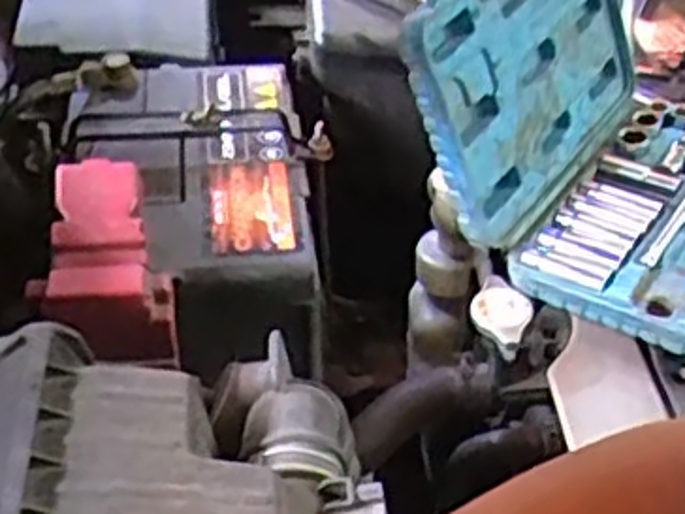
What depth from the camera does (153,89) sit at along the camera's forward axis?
0.854m

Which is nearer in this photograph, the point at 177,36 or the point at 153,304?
the point at 153,304

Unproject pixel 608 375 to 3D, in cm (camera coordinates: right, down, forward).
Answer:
(17.7, 7.9, 71.9)

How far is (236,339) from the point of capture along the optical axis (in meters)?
0.695

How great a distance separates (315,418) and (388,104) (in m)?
0.438

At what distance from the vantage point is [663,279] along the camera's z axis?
74.6cm

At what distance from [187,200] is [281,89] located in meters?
0.146

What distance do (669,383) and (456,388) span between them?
15.3 centimetres

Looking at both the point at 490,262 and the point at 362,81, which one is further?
the point at 362,81

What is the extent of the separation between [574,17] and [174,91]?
0.312 m

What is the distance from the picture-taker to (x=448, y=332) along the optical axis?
35.86 inches

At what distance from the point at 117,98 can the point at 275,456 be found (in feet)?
1.191

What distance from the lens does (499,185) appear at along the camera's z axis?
30.80 inches

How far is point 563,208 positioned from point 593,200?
2.6 centimetres

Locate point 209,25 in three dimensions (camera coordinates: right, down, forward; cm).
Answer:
(-10.8, -19.1, 93.9)

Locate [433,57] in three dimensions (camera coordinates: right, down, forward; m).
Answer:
(0.059, -0.127, 0.708)

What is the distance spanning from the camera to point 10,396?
553 millimetres

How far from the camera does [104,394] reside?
56.7cm

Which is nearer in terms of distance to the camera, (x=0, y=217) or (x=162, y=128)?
(x=162, y=128)

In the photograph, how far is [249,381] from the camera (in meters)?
0.640

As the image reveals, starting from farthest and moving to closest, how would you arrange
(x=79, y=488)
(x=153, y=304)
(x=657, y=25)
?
(x=657, y=25), (x=153, y=304), (x=79, y=488)

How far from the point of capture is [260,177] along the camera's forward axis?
30.20 inches

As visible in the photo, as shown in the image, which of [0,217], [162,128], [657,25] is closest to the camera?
[162,128]
